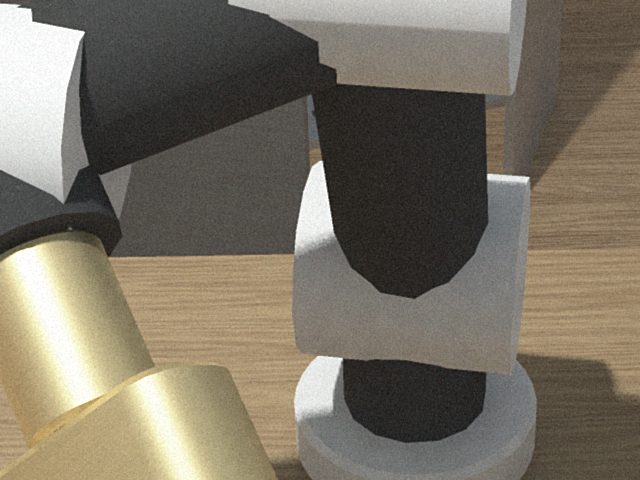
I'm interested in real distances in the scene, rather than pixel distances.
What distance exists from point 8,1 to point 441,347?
0.925 meters

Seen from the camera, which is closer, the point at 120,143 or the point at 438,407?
the point at 120,143

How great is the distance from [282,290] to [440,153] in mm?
352

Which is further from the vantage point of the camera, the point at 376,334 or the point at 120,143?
the point at 376,334

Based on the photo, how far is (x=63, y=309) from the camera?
0.679 meters

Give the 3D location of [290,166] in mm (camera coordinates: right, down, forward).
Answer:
(-29, -73, 1717)

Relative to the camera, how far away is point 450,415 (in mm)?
939

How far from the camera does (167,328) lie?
42.76 inches

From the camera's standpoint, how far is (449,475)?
36.46 inches

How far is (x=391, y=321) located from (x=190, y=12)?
0.806 feet

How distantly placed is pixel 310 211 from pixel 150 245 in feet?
3.134

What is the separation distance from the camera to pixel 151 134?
0.714 meters

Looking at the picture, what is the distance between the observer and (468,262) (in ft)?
2.846

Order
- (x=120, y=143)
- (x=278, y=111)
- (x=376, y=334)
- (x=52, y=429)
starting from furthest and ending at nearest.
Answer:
1. (x=278, y=111)
2. (x=376, y=334)
3. (x=120, y=143)
4. (x=52, y=429)

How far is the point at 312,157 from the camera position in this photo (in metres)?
2.483

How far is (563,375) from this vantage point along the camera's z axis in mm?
1038

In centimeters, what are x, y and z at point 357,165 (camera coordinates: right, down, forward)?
(1.7, -3.4, 78.9)

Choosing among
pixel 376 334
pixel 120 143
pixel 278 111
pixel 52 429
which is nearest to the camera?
pixel 52 429

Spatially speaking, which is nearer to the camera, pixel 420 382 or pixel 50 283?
pixel 50 283

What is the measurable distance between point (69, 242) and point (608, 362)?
451mm

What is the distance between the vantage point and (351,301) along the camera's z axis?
88.1cm

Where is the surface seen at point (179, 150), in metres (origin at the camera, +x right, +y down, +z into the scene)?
(-0.141, -0.090, 1.742)

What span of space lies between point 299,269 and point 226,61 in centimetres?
20.5
